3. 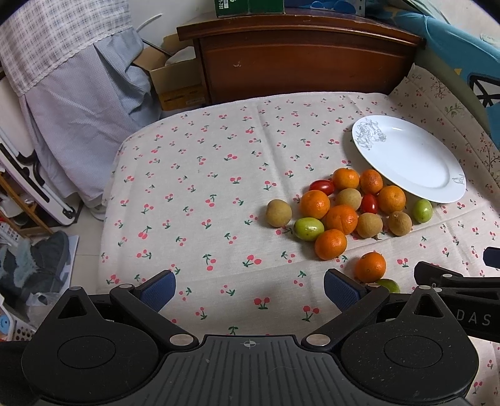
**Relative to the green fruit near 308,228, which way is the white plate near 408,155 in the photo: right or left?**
Right.

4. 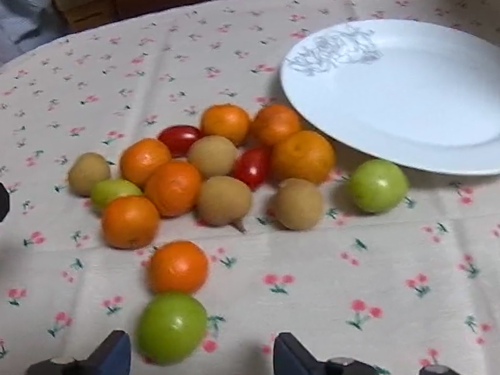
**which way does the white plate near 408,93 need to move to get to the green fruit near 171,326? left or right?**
Left.

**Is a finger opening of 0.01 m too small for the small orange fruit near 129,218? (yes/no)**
Yes.

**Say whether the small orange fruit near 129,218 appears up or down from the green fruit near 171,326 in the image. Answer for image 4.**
Up.

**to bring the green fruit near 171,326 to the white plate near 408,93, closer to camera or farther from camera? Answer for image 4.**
Farther.

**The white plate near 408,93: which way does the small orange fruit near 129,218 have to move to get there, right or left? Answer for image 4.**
Right.

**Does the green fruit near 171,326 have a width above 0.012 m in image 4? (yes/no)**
Yes.

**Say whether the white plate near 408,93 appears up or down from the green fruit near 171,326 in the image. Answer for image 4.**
Up.

